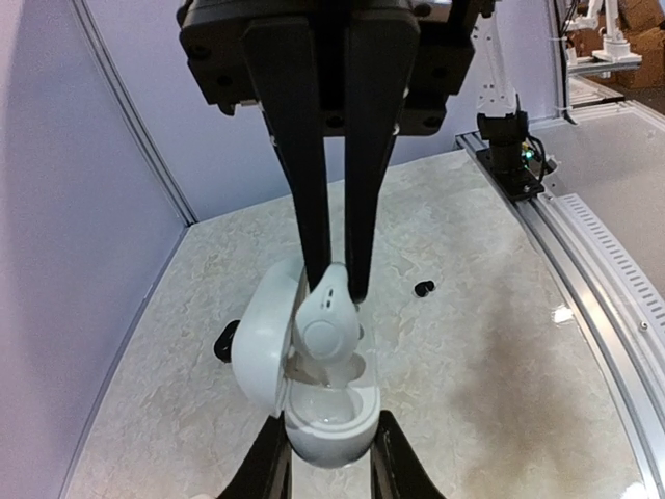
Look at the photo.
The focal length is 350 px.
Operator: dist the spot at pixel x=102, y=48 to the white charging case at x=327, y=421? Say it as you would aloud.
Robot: Ninety-five centimetres.
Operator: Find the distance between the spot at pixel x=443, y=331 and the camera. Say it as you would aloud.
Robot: Forty centimetres.
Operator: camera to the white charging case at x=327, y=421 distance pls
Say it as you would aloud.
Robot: Seven centimetres.
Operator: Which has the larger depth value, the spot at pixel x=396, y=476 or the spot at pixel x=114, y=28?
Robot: The spot at pixel x=114, y=28.
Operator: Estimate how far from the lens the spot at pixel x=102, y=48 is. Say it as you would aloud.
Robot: Sixty-five centimetres.
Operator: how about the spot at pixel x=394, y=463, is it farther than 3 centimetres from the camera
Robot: Yes.
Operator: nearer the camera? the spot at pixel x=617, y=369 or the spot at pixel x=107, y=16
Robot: The spot at pixel x=617, y=369.
